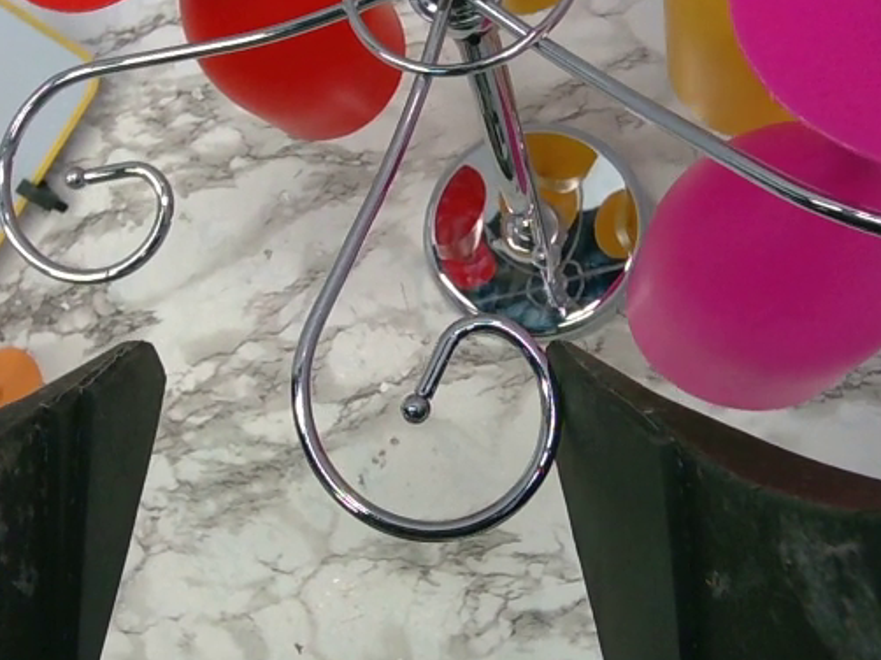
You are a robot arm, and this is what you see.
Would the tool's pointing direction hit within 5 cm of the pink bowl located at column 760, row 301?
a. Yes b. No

b

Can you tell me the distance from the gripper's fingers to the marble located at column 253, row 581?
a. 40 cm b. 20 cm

a

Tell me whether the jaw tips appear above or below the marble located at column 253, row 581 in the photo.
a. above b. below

a

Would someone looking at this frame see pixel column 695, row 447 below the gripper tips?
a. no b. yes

b

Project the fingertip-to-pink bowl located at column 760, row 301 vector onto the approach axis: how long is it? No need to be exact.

3 cm

